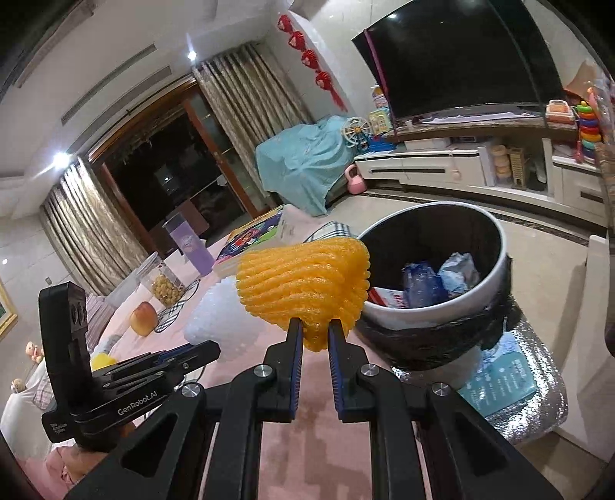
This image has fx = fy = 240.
Tell me if the surface at x=135, y=216 is farther away than the bin at x=495, y=245. Yes or no?

Yes

Tell me if the surface at x=158, y=313 is farther away than the surface at x=206, y=222. Yes or no?

No

Tell me if the surface at x=321, y=135 is farther away than the surface at x=503, y=212. Yes or no?

Yes

Tell me if the surface at x=306, y=308 is farther away than the surface at x=413, y=83. Yes or no?

No

Any idea how far the bin at x=495, y=245 is from the surface at x=503, y=212, in centimetres? Just the number.

102

What is the direct line distance between the surface at x=206, y=222 and the surface at x=321, y=135, in centimetres? Just the number.

269

Estimate how far the surface at x=158, y=313 lies from the surface at x=306, y=308 in the physical scene. (in centimetres) Just the number.

69

